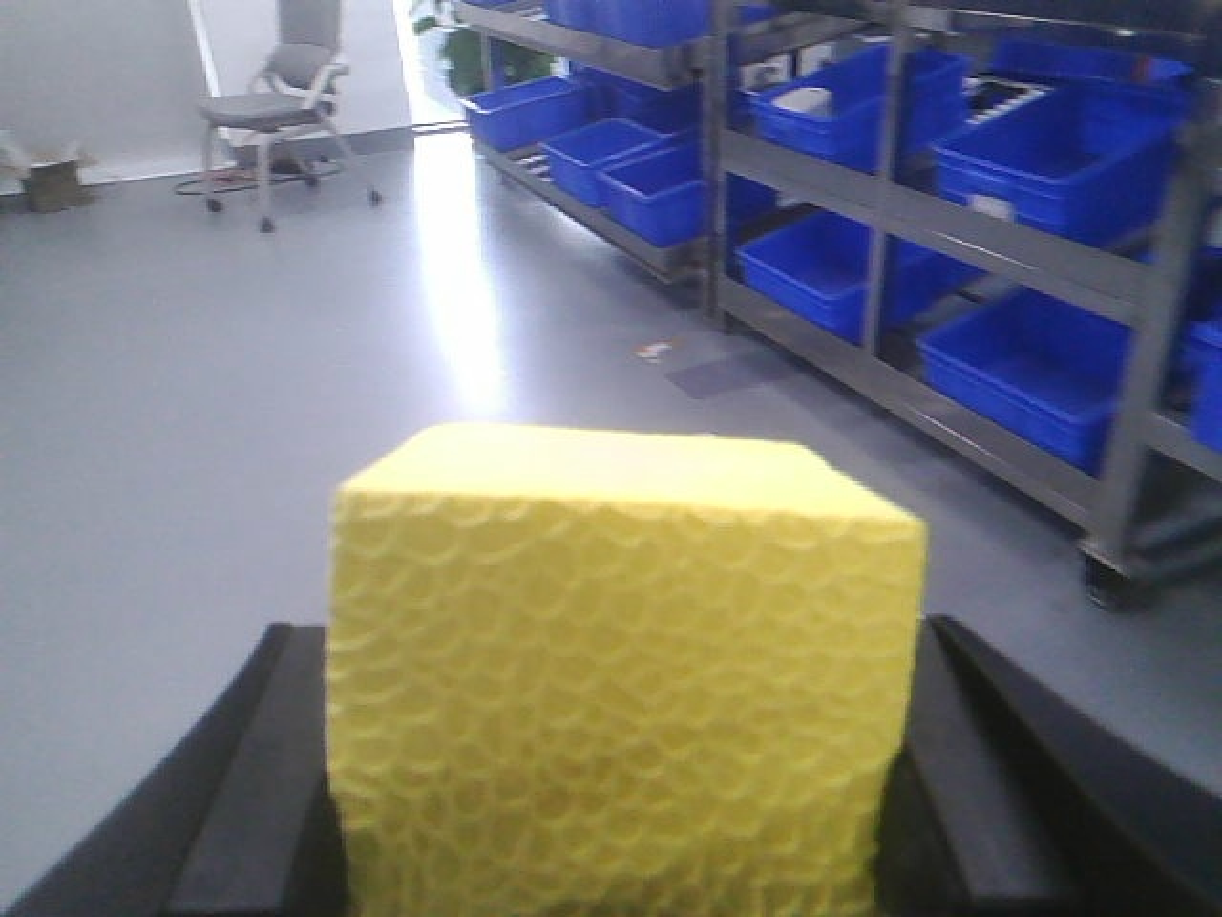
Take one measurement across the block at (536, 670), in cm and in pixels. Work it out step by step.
Actual span: about 5.3 cm
Endpoints: (327, 670), (911, 670)
Span in the image = 911 - 327 = 584 px
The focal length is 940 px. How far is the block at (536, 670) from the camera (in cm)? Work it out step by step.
Distance = focal length * actual span / span in the image = 940 * 5.3 / 584 = 8.5 cm
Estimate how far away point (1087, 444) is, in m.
1.675
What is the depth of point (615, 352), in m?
2.659
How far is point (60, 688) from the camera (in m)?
1.607
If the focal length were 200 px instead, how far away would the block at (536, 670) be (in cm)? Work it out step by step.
Distance = focal length * actual span / span in the image = 200 * 5.3 / 584 = 1.8 cm
